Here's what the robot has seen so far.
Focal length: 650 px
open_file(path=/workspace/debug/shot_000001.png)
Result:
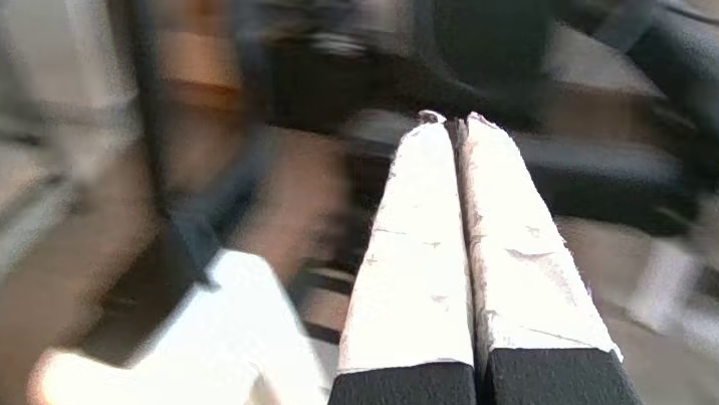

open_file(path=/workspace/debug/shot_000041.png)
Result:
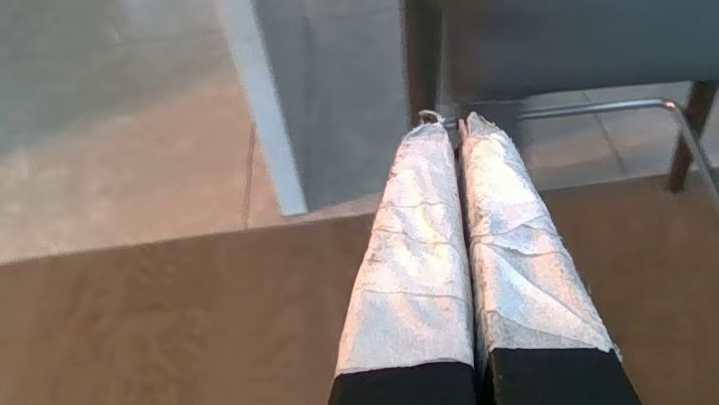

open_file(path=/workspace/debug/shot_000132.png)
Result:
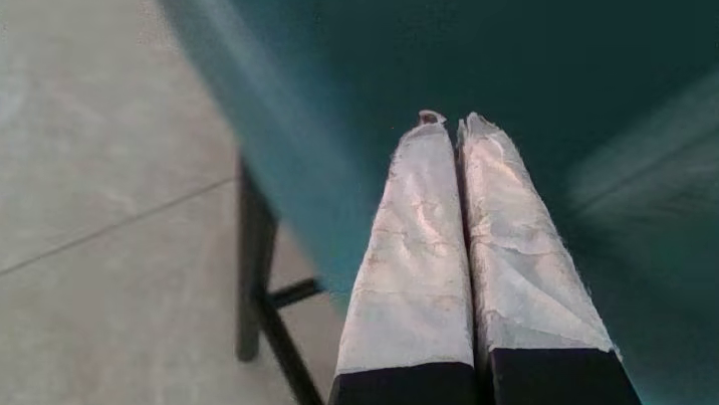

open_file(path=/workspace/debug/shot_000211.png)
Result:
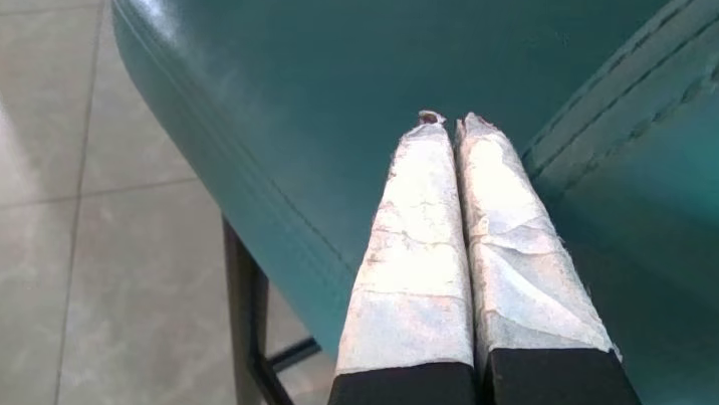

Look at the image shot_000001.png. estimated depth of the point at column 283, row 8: 1.72 metres
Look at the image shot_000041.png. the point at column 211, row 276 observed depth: 0.98 metres
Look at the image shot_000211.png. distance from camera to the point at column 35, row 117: 1.20 metres
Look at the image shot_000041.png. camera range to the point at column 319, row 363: 0.86 metres
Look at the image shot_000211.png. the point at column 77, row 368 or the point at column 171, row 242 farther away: the point at column 171, row 242
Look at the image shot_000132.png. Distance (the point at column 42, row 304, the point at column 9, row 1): 0.67 metres
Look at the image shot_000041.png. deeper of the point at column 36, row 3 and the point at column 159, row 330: the point at column 36, row 3
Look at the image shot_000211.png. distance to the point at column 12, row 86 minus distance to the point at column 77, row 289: 0.31 metres
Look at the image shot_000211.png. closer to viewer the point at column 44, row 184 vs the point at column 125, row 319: the point at column 125, row 319
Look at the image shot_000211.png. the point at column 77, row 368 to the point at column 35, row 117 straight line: 0.55 metres
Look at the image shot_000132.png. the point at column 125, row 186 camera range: 0.97 metres
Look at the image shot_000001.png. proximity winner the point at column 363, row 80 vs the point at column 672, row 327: the point at column 672, row 327
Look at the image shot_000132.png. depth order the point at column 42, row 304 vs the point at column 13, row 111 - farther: the point at column 13, row 111
